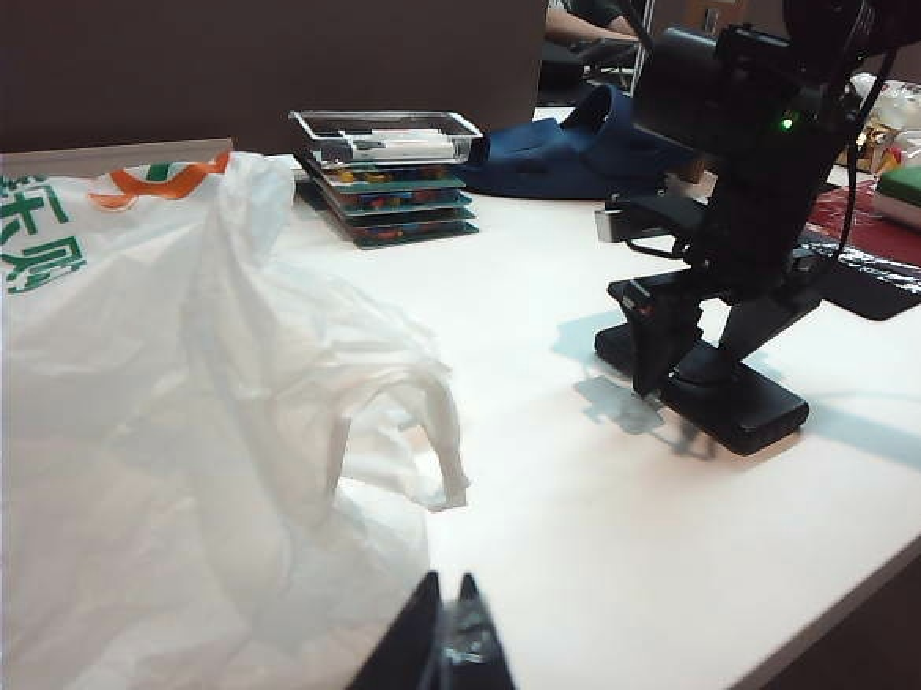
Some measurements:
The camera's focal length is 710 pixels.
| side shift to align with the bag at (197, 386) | Left: 103 millimeters |
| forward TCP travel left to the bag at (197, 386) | 140 millimeters |
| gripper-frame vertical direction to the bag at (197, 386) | Down |
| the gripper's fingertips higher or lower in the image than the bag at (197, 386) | Lower |
